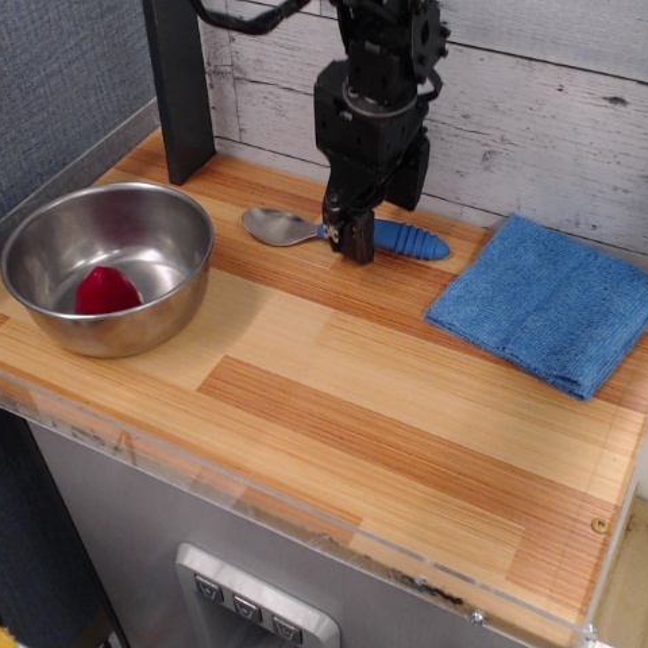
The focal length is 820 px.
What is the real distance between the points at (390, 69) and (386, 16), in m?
0.048
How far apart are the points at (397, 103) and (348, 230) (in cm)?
8.1
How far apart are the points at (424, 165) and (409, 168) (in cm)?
0.9
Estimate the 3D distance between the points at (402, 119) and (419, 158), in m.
0.050
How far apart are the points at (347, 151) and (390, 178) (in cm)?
4.1
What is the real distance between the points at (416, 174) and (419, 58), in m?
0.113
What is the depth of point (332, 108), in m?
0.446
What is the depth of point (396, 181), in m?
0.524
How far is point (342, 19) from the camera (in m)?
0.403
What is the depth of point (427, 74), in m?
0.423
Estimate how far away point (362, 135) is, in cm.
44.8
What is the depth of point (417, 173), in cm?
50.6
